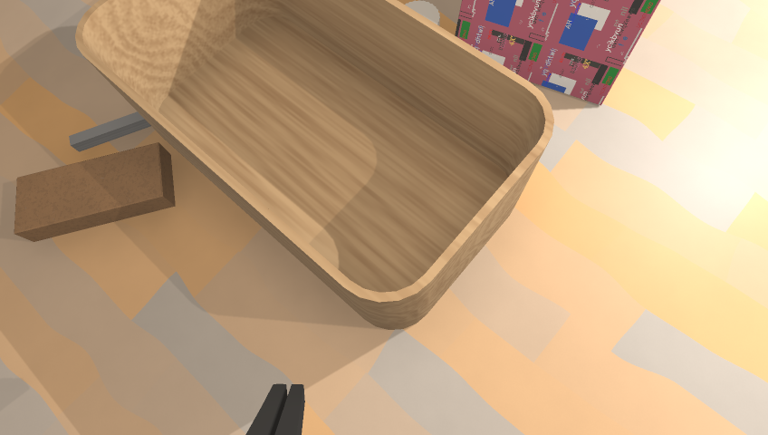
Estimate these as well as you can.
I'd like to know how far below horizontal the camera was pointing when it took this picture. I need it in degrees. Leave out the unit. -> 68
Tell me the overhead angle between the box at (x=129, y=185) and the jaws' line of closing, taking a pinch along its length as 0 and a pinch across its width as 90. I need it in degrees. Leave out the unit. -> 15
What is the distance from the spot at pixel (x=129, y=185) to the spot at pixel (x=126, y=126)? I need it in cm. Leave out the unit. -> 6.3
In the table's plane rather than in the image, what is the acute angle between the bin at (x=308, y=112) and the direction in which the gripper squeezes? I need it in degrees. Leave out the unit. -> 41
